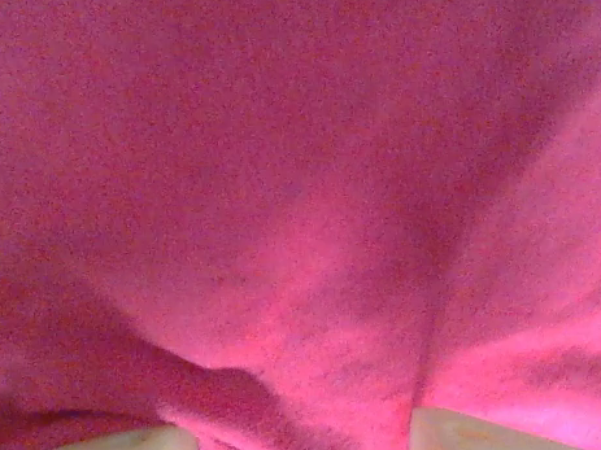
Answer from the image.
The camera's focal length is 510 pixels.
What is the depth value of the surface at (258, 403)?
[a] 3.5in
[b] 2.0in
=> [a] 3.5in
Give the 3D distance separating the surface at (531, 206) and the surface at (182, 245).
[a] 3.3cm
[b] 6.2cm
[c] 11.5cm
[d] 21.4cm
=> [b] 6.2cm
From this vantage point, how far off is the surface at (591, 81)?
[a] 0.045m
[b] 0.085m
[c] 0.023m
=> [b] 0.085m
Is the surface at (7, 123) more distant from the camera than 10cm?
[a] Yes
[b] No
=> [b] No
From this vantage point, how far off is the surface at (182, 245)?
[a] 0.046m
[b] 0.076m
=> [b] 0.076m
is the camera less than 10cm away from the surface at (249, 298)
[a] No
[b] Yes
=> [b] Yes
